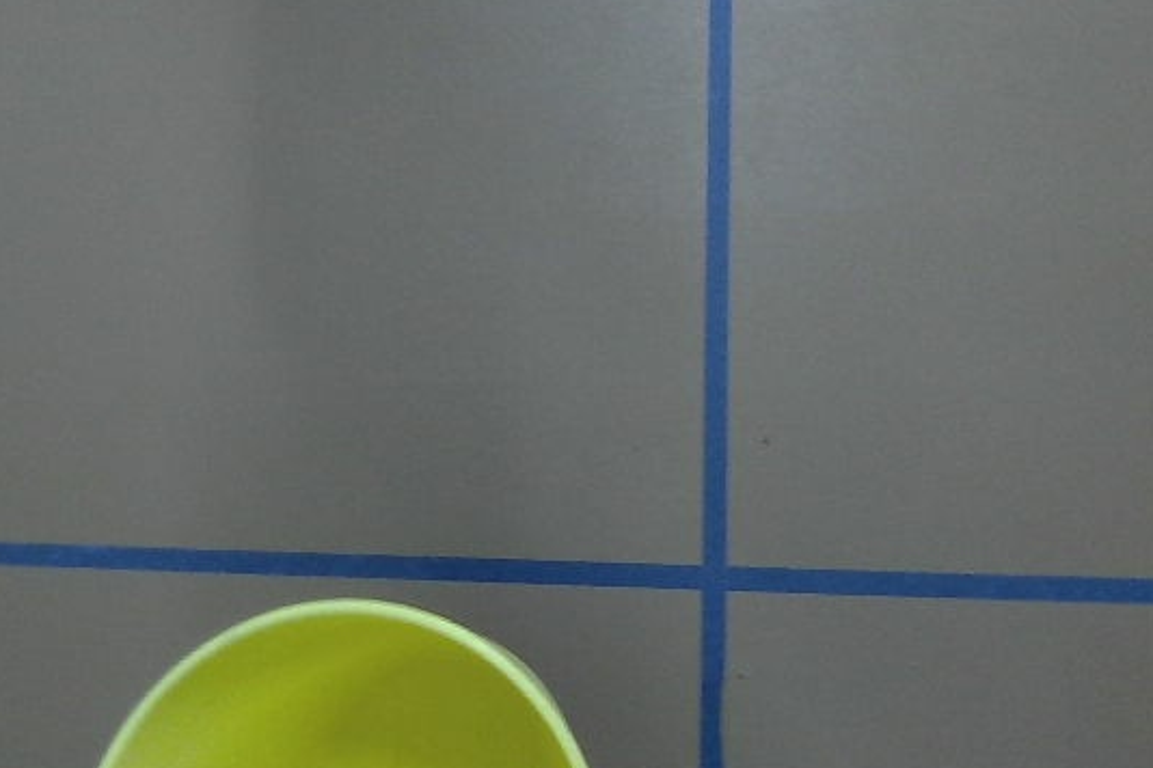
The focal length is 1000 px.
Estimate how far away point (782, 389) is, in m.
0.423
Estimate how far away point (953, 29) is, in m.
0.444
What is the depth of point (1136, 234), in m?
0.422
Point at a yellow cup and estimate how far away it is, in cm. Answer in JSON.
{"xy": [342, 708], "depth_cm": 22.4}
